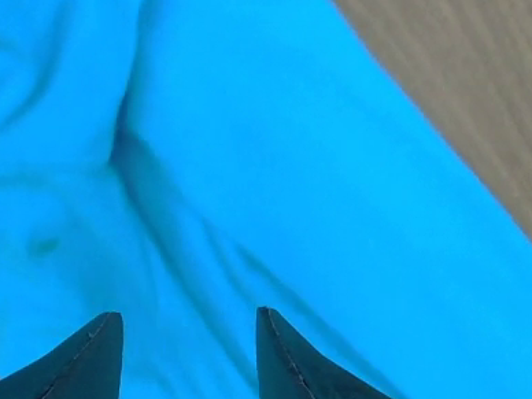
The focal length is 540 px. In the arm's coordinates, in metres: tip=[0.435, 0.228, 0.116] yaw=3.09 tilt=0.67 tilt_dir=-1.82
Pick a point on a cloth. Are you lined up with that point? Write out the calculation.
Cloth: pixel (41, 125)
Going straight down, the gripper lands at: (168, 262)
Offset right in the picture ~ -0.044 m
Offset up in the picture ~ 0.055 m
Picture right, in the arm's axes = (cos(yaw), sin(yaw)) = (cos(3.09), sin(3.09)) = (-0.999, 0.052)
Picture up, in the arm's axes = (-sin(yaw), cos(yaw)) = (-0.052, -0.999)
Move = offset right * picture right + offset up * picture up = -0.044 * (-0.999, 0.052) + 0.055 * (-0.052, -0.999) = (0.041, -0.057) m
Target = tip + move = (0.435, 0.228) + (0.041, -0.057) = (0.476, 0.171) m
Length of the move = sqrt(0.041**2 + (-0.057)**2) = 0.070 m
Lined up (within 0.02 m)? 0.070 >= 0.02, so no
